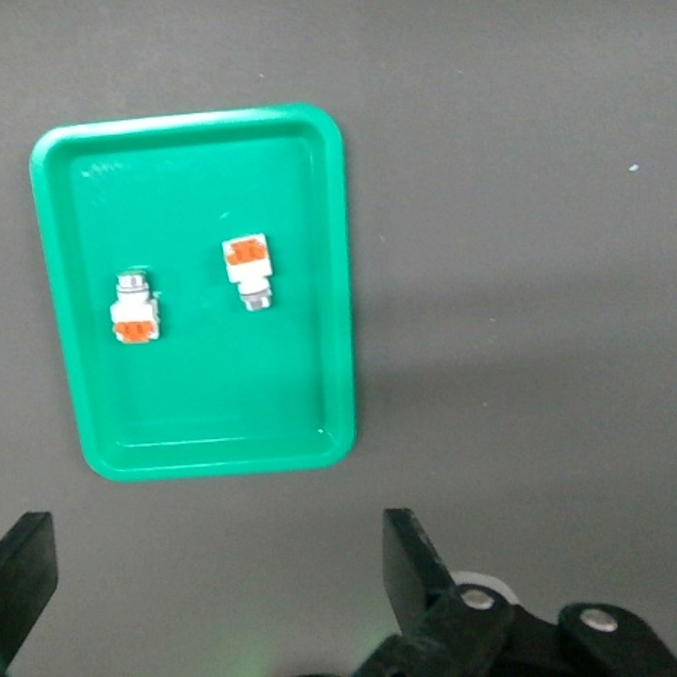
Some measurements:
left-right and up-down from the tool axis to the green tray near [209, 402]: 3.7cm to the left / 3.8cm down.
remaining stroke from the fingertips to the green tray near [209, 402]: 39.1cm.
